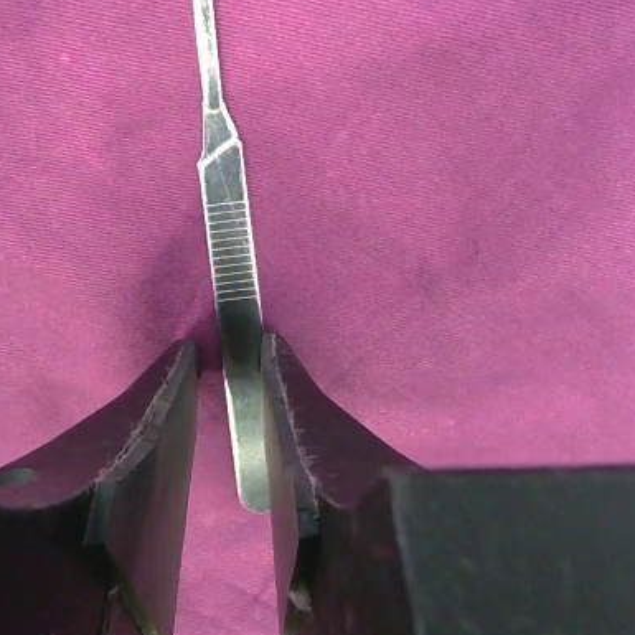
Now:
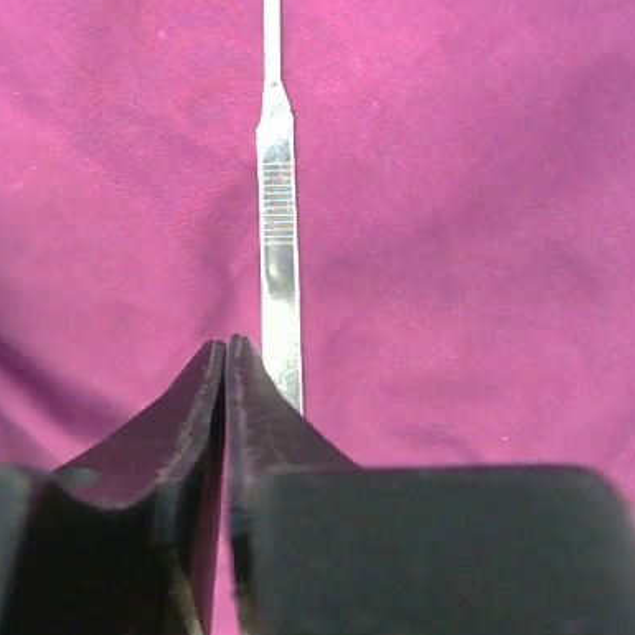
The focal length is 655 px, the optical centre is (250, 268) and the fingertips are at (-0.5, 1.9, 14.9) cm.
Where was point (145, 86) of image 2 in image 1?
[50, 126]
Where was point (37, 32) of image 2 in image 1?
out of view
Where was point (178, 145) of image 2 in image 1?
[100, 198]
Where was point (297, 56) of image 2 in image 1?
[242, 78]
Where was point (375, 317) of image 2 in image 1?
[357, 386]
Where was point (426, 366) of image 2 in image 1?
[419, 435]
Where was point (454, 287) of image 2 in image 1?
[450, 347]
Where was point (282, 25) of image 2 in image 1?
[220, 37]
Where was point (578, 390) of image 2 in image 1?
[591, 444]
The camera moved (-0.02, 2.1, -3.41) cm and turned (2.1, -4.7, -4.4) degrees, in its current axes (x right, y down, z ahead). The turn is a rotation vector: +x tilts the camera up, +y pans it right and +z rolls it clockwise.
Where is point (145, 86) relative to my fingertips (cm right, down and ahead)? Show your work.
Same point in image 1: (50, 126)
Lens distortion: small
With the camera's turn undone = (50, 126) rotated by (-2.1, 4.7, 4.4) degrees = (119, 141)
Shift in y = 141 - 86 = 55 px
Pixels from centre = 141 - 268 = -127 px
Depth = (focal length * move down - pixels from centre * move ahead) / shift = (655 * 2.1 - (-127) * (-3.41)) / 55 = (1375.5 - 433.07) / 55 = 942.43 / 55 = 17.1 cm
Right of the camera = (x - centre x) * depth / focal length = (145 - 250) * 17.1 / 655 = -2.7 cm
Down from the camera = (y - centre y) * depth / focal length = (86 - 268) * 17.1 / 655 = -4.8 cm
Offset = (right, down, depth) - fingertips = (-2.7, -4.8, 17.1) - (-0.5, 1.9, 14.9) = (-2.2, -6.7, 2.2) cm
Between the fingers? no
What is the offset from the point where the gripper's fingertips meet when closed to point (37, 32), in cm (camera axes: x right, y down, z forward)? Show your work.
Same point in image 1: out of view, so can't triangulate
Depth: about 16.8 cm
Right of the camera = (x - centre x) * depth / focal length = (37 - 250) * 16.8 / 655 = -5.5 cm
Down from the camera = (y - centre y) * depth / focal length = (32 - 268) * 16.8 / 655 = -6.1 cm
Offset = (right, down, depth) - fingertips = (-5.5, -6.1, 16.8) - (-0.5, 1.9, 14.9) = (-5.0, -8.0, 1.9) cm
Between the fingers? no
